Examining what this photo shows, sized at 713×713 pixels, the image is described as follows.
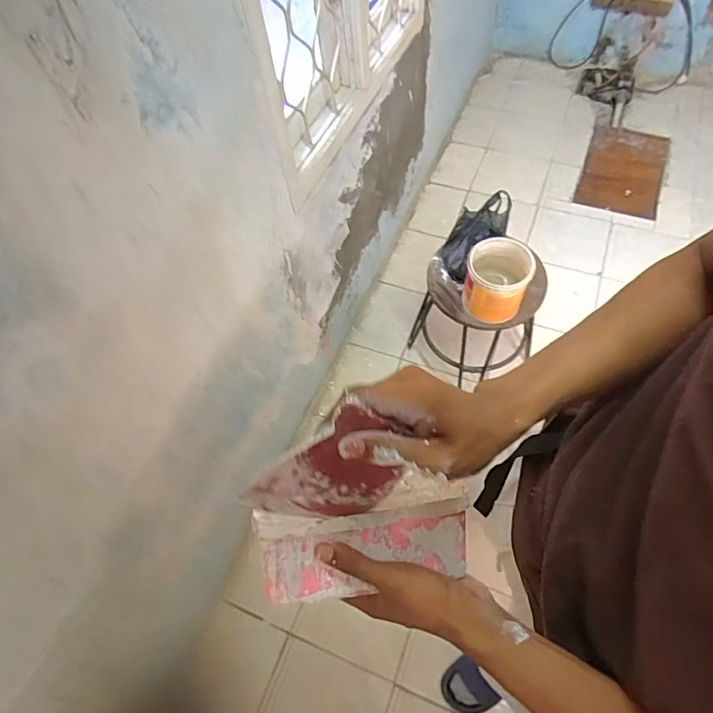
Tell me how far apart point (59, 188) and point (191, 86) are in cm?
26.9

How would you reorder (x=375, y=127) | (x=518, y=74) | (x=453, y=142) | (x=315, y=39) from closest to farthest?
(x=315, y=39), (x=375, y=127), (x=453, y=142), (x=518, y=74)

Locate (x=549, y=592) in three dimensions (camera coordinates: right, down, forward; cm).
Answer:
(16.3, 19.8, 41.8)

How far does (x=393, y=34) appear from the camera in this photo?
139.5cm

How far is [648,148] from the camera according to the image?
2201mm

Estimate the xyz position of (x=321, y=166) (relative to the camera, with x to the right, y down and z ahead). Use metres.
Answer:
(-0.084, -0.461, 1.164)

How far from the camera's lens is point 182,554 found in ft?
3.703

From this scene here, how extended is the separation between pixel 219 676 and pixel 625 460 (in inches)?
54.10

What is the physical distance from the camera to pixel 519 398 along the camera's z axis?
14.16 inches

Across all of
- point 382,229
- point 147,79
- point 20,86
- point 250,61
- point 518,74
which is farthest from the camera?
point 518,74

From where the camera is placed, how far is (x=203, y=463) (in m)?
1.099

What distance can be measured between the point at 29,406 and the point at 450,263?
3.284 feet

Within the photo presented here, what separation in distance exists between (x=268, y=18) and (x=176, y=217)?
0.419 metres

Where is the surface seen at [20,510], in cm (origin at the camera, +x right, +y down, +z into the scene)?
(-46.1, 21.0, 69.3)

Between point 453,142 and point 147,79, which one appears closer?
point 147,79

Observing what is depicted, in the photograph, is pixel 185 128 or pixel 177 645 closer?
pixel 185 128

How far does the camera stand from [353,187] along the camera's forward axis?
1.411 meters

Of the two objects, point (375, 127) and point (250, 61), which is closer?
point (250, 61)

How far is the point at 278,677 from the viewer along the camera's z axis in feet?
4.163

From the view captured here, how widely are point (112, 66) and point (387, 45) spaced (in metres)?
1.016

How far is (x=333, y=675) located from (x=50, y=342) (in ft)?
3.588

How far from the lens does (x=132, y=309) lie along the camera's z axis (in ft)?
2.489

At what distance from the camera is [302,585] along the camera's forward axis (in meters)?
0.399
